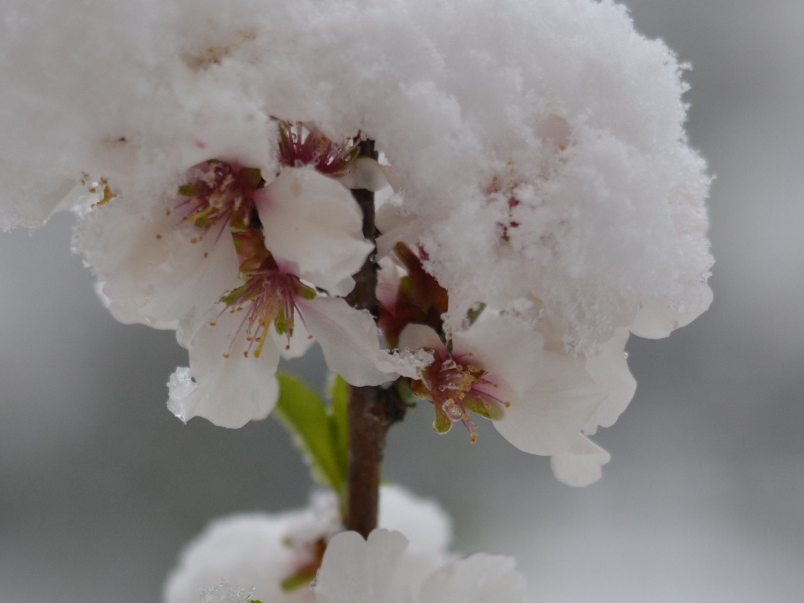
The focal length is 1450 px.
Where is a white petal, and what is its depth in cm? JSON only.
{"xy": [154, 262], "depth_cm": 14.6}
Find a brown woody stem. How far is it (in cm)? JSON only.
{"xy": [365, 514], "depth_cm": 17.5}
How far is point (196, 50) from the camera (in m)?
0.143
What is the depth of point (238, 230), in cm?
14.8
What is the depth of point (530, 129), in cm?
14.7
